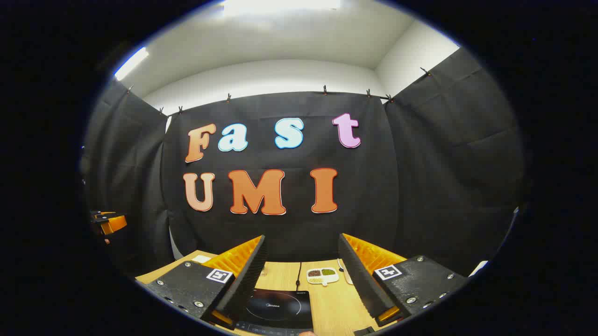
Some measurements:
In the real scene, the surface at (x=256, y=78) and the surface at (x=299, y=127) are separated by 1211 millimetres, point to point.
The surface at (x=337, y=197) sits 856 millimetres from the camera.
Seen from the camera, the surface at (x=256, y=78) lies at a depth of 1422 millimetres.
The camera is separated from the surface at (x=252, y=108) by 935 millimetres.
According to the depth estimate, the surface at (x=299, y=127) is 925 millimetres from the camera.
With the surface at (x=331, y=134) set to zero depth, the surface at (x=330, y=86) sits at 574 millimetres.
